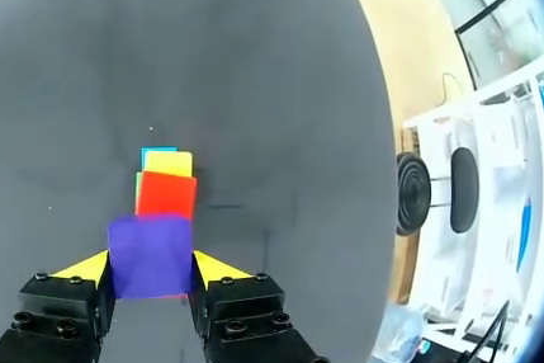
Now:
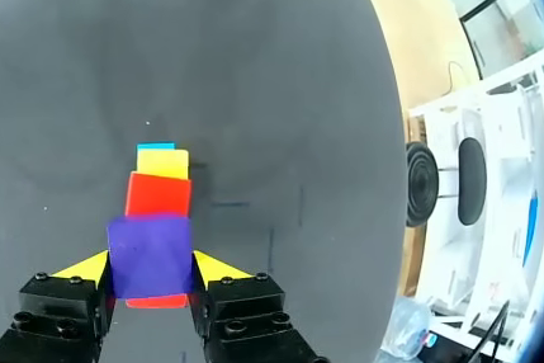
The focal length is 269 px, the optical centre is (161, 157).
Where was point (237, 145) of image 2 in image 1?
[234, 150]
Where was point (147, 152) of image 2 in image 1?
[153, 155]
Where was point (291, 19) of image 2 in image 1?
[287, 31]
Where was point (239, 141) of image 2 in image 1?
[236, 147]
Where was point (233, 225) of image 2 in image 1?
[230, 227]
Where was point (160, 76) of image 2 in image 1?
[161, 83]
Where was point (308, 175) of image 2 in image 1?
[302, 180]
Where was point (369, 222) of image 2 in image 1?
[360, 226]
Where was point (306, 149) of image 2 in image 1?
[299, 155]
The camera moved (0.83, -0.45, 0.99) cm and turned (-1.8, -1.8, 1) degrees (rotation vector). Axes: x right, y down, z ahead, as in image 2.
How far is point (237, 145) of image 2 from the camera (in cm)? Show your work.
In image 1: (234, 150)
Lens distortion: small
Corrected for the turn = (234, 150) rotated by (1.8, 1.8, -1) degrees = (243, 140)
Parallax in x = 243 - 237 = 6 px, too small to triangulate
Estimated depth ≈ 24.9 cm
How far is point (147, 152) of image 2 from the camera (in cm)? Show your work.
In image 1: (153, 155)
Lens distortion: small
Corrected for the turn = (153, 155) rotated by (1.8, 1.8, -1) degrees = (161, 147)
Parallax in x = 161 - 147 = 14 px
Pixels from centre = 161 - 161 = 0 px
Depth = (focal length · move right - pixels from centre · move ahead) / parallax = (269 · 0.83 - 0 · 0.99) / 14 = (223.27 - 0) / 14 = 223.27 / 14 = 15.9 cm
